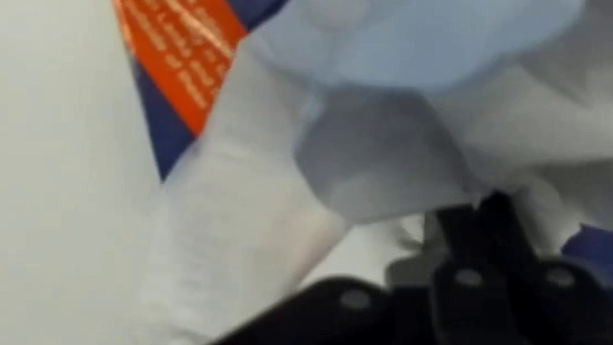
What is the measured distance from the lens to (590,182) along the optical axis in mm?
149

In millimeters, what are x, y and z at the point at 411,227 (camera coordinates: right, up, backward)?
(21, -11, -166)

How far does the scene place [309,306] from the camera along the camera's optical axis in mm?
118

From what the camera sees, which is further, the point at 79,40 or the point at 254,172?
the point at 79,40

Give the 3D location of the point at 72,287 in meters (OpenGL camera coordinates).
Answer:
(-0.077, -0.038, -0.269)

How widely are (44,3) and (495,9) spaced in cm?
12.7

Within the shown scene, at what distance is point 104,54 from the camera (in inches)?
8.58

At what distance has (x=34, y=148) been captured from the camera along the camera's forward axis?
24.0cm

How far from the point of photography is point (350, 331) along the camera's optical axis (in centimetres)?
11.3

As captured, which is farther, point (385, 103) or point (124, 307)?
point (124, 307)

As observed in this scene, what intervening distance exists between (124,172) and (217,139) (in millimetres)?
79

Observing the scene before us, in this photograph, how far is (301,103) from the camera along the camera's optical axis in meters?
0.159

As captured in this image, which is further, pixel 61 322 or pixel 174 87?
pixel 61 322

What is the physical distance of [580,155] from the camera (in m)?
0.143

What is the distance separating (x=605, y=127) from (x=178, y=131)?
0.282ft

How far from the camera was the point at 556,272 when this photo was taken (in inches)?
5.04

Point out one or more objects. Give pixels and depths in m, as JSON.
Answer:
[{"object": "cloth", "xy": [543, 3], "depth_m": 0.132}]

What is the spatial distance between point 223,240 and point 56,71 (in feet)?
0.269
